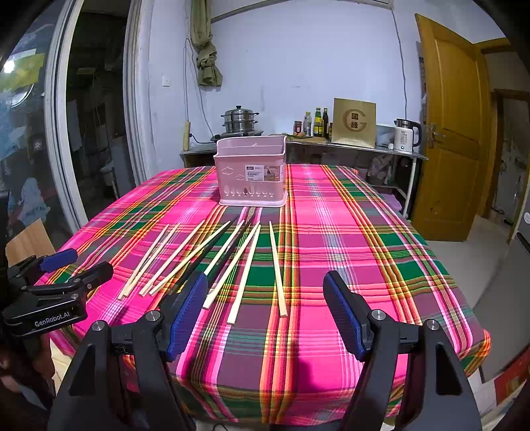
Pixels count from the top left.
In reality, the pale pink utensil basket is 14.3 cm wide.
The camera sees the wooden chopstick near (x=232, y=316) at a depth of 19.4 cm.
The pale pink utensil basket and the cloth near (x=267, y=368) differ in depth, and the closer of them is the cloth.
